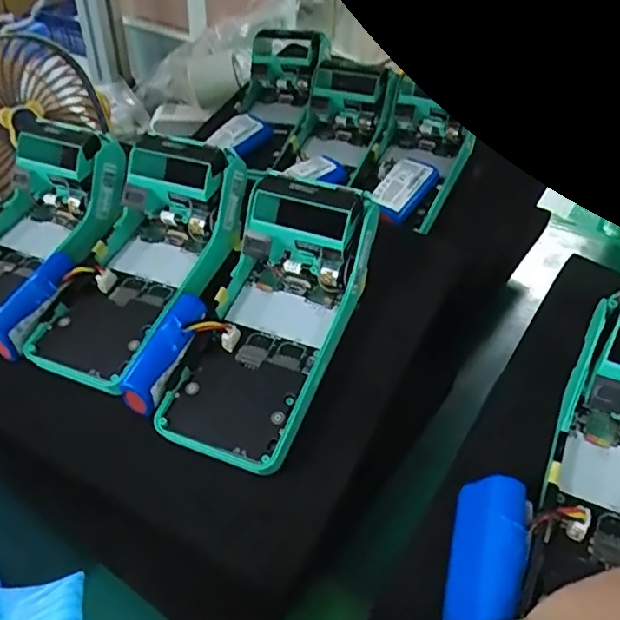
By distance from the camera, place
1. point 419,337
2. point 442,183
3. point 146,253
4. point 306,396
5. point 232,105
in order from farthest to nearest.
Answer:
1. point 232,105
2. point 442,183
3. point 146,253
4. point 419,337
5. point 306,396

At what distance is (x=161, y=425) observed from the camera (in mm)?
316

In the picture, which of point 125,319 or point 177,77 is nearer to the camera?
point 125,319

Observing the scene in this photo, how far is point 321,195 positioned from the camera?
342 mm

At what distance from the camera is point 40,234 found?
0.442m

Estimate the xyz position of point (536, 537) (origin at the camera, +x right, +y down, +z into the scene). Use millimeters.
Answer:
(97, 97, 251)

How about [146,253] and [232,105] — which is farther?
[232,105]

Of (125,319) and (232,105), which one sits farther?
(232,105)

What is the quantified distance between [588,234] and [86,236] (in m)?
0.487

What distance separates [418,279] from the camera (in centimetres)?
39.8

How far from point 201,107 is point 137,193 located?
1.190 feet

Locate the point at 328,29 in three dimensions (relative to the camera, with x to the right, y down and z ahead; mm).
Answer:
(81, -1213, 2547)

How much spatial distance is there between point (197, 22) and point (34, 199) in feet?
1.483

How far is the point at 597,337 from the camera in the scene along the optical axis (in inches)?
10.61

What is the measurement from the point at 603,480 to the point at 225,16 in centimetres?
74.8

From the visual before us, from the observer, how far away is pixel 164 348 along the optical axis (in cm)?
32.9

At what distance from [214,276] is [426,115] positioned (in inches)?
10.24

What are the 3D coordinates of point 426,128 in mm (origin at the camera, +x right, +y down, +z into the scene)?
(106, -164, 531)

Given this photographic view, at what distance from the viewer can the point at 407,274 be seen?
402mm

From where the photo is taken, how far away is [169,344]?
0.330 meters

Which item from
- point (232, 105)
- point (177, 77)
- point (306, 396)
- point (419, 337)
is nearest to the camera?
point (306, 396)

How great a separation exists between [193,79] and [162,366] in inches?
18.95

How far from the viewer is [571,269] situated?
0.358 m
